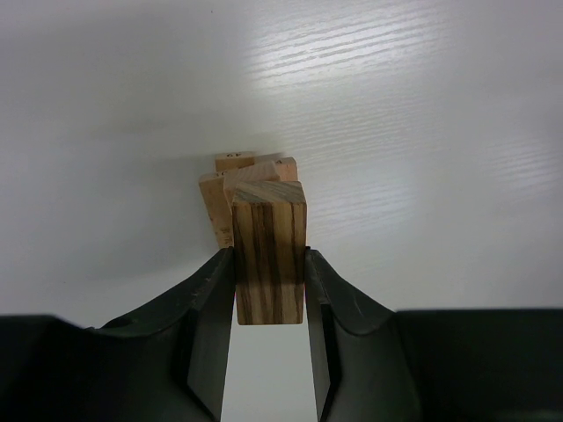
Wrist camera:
the point at (189, 396) depth (millimeters):
78
depth reading for the point at (220, 203) (millimeters):
205
spatial distance the point at (278, 310) to the point at (220, 203) (millimeters):
80
